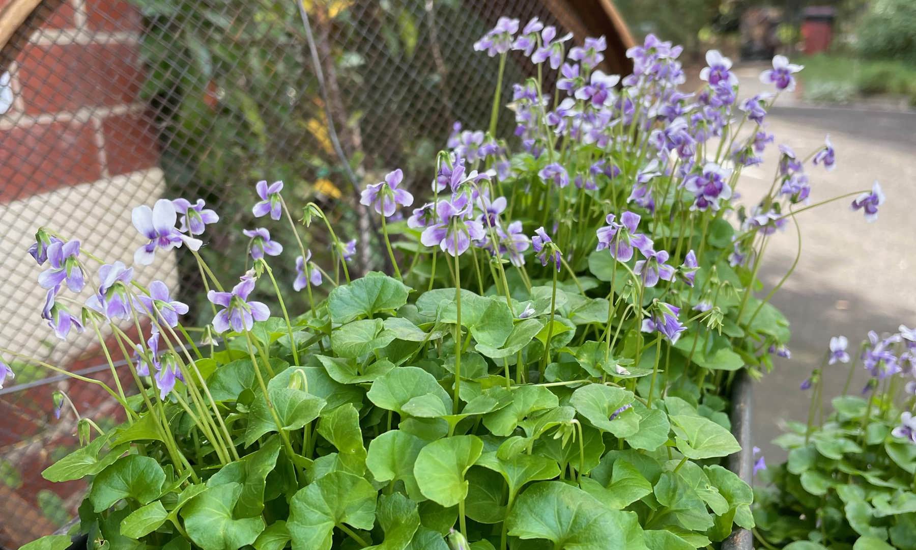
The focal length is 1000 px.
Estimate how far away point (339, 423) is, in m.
0.329
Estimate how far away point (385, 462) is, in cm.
31.6
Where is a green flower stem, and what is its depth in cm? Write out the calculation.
Pixel: (457, 343)
Edge pixels: (457, 257), (462, 511)
Size in the image = √((462 − 457)² + (511 − 257)²) = 254 px
Actual size ≈ 8.6 cm
Depth = focal length × actual size ÷ size in the image = 1000 × 8.6 ÷ 254 = 33.9 cm
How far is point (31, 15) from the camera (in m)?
0.450
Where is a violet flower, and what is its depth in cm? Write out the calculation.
Pixel: (159, 231)
Edge pixels: (142, 204), (170, 249)
Size in the image = √((170 − 142)² + (249 − 204)²) = 53 px
Actual size ≈ 1.7 cm
Depth = focal length × actual size ÷ size in the image = 1000 × 1.7 ÷ 53 = 32.1 cm
